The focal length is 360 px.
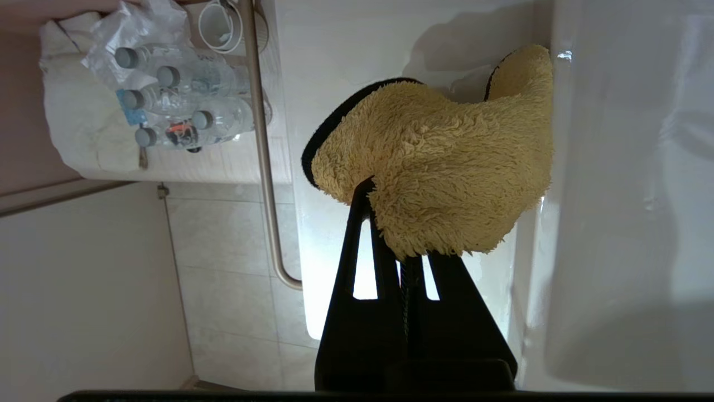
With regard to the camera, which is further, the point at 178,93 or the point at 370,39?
the point at 178,93

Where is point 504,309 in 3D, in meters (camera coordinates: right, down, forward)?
(0.142, 0.099, 0.341)

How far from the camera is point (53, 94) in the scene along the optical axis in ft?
3.220

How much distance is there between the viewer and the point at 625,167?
311mm

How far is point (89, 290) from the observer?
4.097ft

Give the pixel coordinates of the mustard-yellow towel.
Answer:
(440, 167)

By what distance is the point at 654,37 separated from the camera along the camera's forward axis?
289mm

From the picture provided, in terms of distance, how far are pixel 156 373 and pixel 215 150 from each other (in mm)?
1121

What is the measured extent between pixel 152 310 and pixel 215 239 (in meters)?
0.369

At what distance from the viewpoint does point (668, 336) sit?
32.9 centimetres

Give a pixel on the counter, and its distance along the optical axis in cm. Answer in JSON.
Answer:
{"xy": [334, 67], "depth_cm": 34.2}

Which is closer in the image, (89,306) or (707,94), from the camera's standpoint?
(707,94)

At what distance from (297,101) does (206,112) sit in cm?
37.5

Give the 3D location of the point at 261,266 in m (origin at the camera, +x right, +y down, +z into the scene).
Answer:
(-0.380, 0.254, 1.500)

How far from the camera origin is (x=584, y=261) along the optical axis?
323 mm

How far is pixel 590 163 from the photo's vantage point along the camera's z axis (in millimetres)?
307

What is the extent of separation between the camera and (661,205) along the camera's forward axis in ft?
1.026

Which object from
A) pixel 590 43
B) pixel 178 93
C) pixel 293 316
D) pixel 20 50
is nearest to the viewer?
pixel 590 43

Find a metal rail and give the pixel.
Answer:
(261, 167)

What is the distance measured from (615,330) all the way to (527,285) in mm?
122
